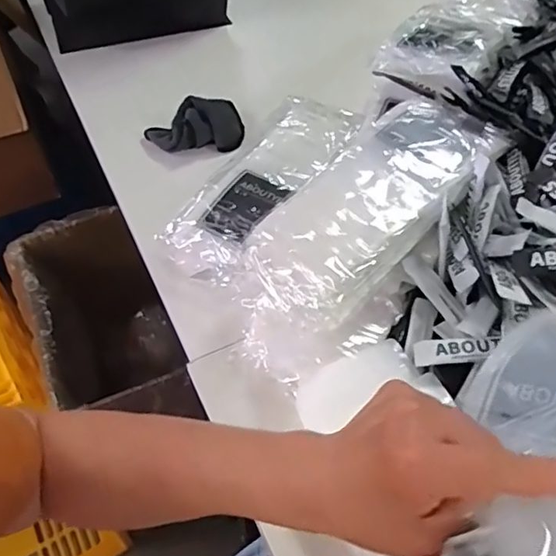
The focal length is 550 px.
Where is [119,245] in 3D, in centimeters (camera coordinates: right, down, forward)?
(-27.1, -5.6, 92.3)

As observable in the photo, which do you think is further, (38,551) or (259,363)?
(38,551)

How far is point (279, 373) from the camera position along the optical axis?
0.529 m

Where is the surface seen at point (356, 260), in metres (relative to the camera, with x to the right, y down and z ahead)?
(0.070, -0.016, 0.490)

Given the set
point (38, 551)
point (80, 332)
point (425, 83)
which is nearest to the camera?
point (425, 83)

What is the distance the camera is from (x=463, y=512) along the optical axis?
0.262 meters

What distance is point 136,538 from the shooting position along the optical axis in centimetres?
111.6

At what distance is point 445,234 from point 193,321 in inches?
10.78

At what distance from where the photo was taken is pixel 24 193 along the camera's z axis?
116.0cm

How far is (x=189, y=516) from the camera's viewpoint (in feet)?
1.108

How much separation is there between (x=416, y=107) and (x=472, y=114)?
59 mm

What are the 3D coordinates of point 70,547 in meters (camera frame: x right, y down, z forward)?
(-0.412, 0.531, 1.098)

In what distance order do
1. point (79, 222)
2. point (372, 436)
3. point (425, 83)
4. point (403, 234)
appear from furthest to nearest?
point (79, 222) > point (425, 83) > point (403, 234) > point (372, 436)

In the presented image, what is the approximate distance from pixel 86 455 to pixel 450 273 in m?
0.353

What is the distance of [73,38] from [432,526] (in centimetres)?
91.4

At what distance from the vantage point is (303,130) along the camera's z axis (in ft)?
2.292

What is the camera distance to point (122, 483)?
33.0 centimetres

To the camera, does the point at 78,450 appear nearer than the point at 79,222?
Yes

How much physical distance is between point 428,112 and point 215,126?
0.965ft

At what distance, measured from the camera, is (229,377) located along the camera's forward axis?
0.545 m

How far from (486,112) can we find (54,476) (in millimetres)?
526

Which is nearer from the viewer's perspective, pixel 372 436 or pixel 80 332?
pixel 372 436

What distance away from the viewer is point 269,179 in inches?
25.21
